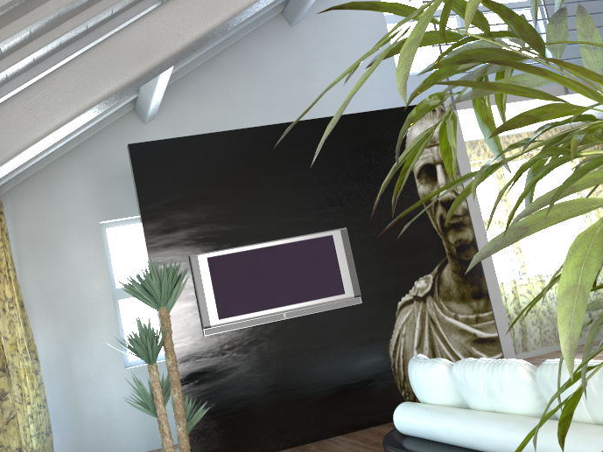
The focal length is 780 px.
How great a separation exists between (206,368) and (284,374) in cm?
63

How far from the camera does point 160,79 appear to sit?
656 centimetres

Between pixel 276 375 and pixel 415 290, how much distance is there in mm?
1397

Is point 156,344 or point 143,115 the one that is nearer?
point 156,344

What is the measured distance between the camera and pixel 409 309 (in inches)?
260

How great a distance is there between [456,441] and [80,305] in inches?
217

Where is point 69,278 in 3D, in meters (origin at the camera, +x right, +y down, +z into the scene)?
(-2.25, 0.51, 7.47)

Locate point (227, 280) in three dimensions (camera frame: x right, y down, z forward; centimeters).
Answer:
(-59, 43, 616)

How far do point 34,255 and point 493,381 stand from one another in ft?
19.2

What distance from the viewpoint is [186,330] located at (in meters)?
6.06

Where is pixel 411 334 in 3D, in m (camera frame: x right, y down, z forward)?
(0.92, 0.91, 6.59)

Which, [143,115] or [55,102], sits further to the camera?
[143,115]

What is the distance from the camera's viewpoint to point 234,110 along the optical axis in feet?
26.9

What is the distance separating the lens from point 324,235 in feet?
21.1

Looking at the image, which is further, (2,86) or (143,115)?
(143,115)

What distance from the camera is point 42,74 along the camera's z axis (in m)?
5.10

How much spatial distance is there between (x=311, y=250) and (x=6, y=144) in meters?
2.78

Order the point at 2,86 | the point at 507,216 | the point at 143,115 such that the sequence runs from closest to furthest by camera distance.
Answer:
the point at 2,86, the point at 143,115, the point at 507,216

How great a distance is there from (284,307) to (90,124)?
2644 mm

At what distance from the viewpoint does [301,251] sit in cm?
637

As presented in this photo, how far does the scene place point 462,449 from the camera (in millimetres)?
2662

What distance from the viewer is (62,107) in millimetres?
4462

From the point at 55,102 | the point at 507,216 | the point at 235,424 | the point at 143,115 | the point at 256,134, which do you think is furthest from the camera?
the point at 507,216
